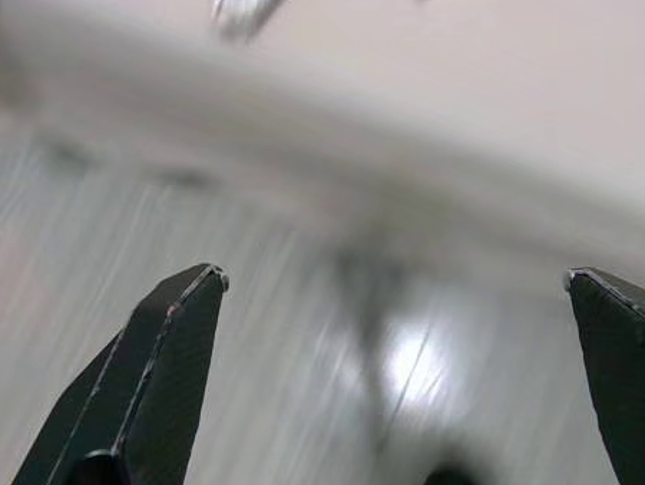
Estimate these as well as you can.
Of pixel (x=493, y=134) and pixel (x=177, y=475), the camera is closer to pixel (x=177, y=475).
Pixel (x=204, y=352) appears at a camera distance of 10.2 cm.
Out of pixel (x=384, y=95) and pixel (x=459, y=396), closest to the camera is pixel (x=384, y=95).
